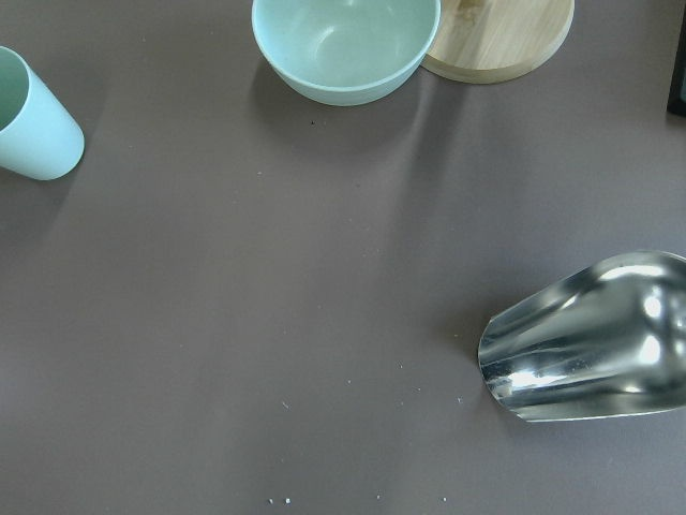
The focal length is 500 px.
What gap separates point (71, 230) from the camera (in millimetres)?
386

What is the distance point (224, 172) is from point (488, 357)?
24.0cm

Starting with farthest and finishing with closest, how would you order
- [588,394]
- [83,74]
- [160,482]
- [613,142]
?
[83,74] → [613,142] → [160,482] → [588,394]

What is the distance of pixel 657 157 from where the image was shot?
0.37m

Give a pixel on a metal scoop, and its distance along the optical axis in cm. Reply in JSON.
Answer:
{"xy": [590, 338], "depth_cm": 31.5}

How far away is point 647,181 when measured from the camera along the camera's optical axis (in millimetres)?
364

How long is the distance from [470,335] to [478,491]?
10.1cm

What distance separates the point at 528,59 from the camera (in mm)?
384

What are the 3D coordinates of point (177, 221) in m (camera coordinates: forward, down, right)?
(0.381, -0.026, -0.128)

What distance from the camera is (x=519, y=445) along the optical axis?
0.33 metres

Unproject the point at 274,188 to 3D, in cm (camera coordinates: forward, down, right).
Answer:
(38.3, -5.2, -5.4)

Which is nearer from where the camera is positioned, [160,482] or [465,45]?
[160,482]

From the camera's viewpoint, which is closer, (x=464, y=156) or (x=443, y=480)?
(x=443, y=480)

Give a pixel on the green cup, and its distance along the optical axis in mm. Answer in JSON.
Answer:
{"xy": [32, 102], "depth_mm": 329}

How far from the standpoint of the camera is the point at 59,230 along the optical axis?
38.6 centimetres

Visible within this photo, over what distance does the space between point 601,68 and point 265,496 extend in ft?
1.32

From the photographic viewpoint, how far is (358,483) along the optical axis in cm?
32.8

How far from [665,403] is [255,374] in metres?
0.26

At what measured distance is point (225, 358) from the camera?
0.35 metres
